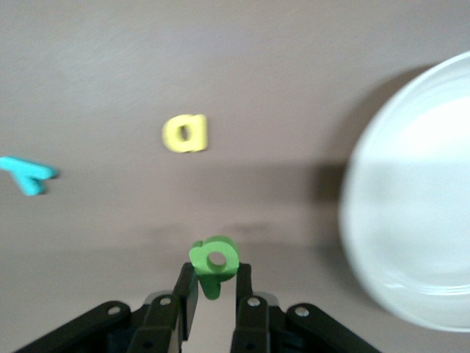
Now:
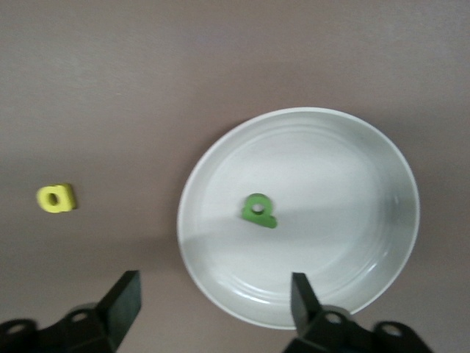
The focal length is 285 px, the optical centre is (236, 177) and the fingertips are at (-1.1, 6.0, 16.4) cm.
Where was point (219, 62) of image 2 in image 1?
out of view
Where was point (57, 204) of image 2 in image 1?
[186, 140]
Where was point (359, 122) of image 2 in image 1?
out of view
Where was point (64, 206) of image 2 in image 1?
[195, 143]
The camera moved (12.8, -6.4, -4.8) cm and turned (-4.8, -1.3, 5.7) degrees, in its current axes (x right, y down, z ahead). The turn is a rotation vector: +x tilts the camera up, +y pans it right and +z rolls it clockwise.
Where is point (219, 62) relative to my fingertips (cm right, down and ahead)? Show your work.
Match in image 1: out of view, so can't triangulate
Depth by eye ≈ 22.1 cm
Right of the camera = (x - centre x) · depth / focal length = (219 - 236) · 22.1 / 285 = -1.3 cm
Down from the camera = (y - centre y) · depth / focal length = (62 - 177) · 22.1 / 285 = -8.9 cm
Offset = (right, down, depth) - fingertips = (-1.3, -8.9, 22.1) - (-1.1, 6.0, 16.4) = (-0.2, -14.9, 5.7) cm
Between the fingers? no
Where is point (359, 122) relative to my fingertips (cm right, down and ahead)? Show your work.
Match in image 1: out of view, so can't triangulate
Depth by eye ≈ 21.1 cm
Right of the camera = (x - centre x) · depth / focal length = (359 - 236) · 21.1 / 285 = 9.1 cm
Down from the camera = (y - centre y) · depth / focal length = (122 - 177) · 21.1 / 285 = -4.1 cm
Offset = (right, down, depth) - fingertips = (9.1, -4.1, 21.1) - (-1.1, 6.0, 16.4) = (10.2, -10.1, 4.7) cm
Between the fingers? no
